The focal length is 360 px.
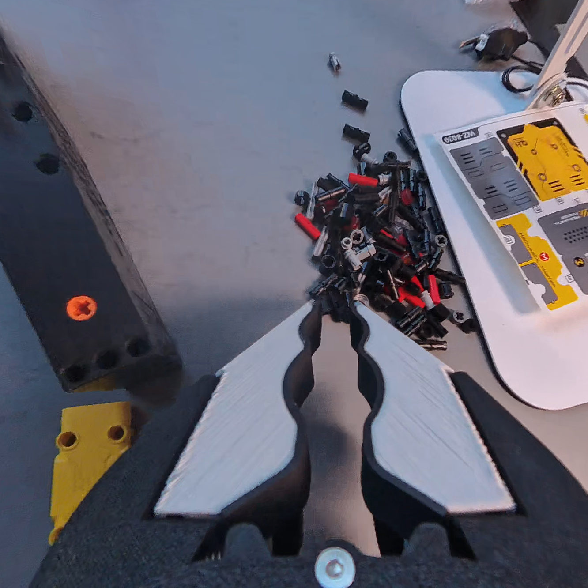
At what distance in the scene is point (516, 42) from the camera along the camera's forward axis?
264 mm

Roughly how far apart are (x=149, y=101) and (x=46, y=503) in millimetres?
197

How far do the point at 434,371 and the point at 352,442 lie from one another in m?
0.075

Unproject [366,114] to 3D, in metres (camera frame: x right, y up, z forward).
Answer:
(0.048, 0.107, 0.231)

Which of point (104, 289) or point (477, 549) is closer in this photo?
point (477, 549)

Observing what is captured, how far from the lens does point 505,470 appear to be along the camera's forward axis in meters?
0.061

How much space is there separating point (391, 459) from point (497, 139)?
226mm

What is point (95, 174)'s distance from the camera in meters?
0.195

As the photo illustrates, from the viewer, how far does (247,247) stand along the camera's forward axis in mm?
186

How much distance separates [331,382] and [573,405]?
0.414 ft

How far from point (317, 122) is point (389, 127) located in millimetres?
45

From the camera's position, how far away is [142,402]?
15.2 centimetres

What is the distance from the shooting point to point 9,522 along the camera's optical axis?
131mm

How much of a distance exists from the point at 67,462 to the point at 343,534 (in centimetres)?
10.9

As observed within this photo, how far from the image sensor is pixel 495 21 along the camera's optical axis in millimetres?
284

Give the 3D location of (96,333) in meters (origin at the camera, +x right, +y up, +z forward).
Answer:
(-0.053, -0.012, 0.105)

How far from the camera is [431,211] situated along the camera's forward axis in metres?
0.201

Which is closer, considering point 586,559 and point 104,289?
point 586,559

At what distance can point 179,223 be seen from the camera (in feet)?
0.618

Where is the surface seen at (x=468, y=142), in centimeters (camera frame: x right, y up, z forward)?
(10.9, 9.0, 21.8)
